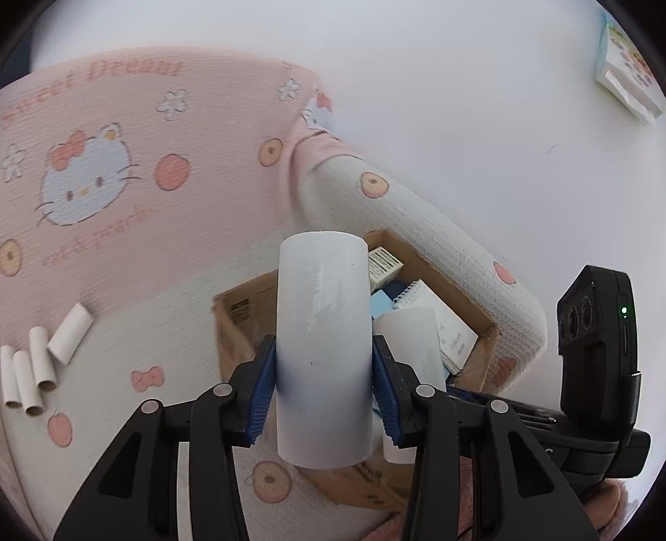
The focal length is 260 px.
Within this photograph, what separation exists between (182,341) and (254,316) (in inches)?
7.76

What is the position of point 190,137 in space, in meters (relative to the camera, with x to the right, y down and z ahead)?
(-0.246, -0.248, 0.353)

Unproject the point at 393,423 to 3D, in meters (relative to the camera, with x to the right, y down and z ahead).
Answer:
(0.021, 0.047, 0.071)

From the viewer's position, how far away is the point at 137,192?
1.070ft

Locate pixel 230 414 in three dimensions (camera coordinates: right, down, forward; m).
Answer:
(-0.032, 0.044, 0.069)

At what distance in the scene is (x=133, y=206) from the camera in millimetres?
330

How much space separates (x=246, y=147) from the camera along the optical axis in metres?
0.438

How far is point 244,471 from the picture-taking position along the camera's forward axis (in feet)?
0.850

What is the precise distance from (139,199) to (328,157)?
36.8 centimetres

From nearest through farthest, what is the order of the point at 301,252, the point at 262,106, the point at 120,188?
1. the point at 301,252
2. the point at 120,188
3. the point at 262,106

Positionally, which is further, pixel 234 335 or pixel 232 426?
pixel 234 335

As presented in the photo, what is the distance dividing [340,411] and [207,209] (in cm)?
45.5

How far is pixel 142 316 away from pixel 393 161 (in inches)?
23.86

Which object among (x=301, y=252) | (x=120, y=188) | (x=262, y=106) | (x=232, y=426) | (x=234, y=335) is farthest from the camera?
(x=262, y=106)

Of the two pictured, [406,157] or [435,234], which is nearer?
[435,234]

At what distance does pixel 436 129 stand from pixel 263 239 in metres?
0.451

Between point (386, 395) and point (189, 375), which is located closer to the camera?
point (386, 395)

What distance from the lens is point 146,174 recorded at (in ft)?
1.071

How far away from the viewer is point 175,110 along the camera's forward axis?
0.311 meters

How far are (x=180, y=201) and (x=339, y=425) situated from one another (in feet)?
1.484

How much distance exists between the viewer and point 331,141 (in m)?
0.496

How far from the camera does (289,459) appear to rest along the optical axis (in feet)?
0.298

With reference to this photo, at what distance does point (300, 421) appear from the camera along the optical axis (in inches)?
3.68
